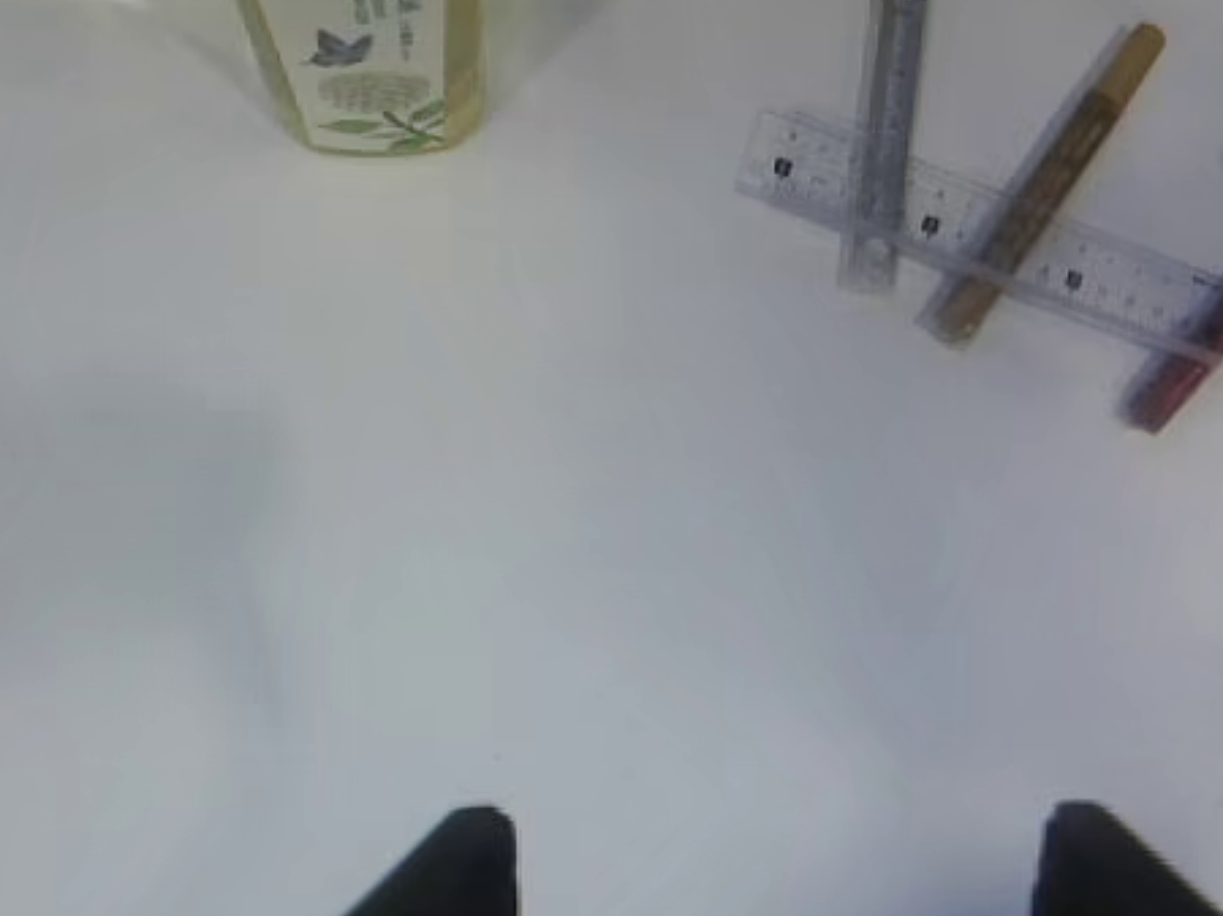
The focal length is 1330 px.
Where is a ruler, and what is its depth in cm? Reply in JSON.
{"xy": [1088, 275], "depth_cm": 44.0}
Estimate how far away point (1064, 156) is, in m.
0.440
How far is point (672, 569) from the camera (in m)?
0.410
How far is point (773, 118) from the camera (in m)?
0.430
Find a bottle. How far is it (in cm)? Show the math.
Location: (362, 25)
Endpoints: (254, 46), (479, 46)
Apparent span = 479 − 254 = 225 px
True span ≈ 5.6 cm
Distance from the camera = focal length × true span / apparent span = 1330 × 5.6 / 225 = 33.1 cm
